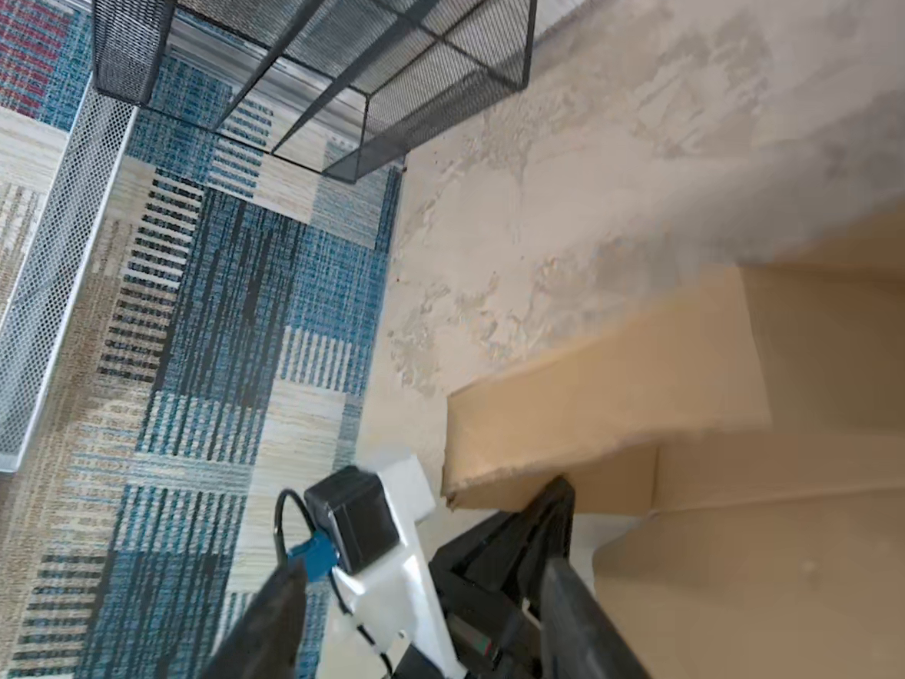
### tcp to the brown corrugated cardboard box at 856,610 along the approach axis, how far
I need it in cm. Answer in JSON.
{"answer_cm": 8.6}

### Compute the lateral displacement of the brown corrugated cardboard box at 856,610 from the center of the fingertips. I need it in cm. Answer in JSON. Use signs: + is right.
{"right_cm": 19.8}

